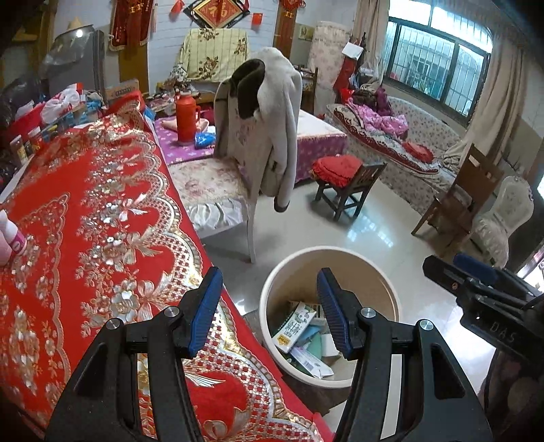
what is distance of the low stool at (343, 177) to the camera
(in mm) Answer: 1259 millimetres
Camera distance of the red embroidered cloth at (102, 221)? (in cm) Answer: 31.1 centimetres
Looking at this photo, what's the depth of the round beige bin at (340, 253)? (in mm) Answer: 397 millimetres
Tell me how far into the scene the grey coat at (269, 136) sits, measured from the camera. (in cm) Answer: 62.7 centimetres
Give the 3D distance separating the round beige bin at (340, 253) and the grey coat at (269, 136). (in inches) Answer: 16.9 inches
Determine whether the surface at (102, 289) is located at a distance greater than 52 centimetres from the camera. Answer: no
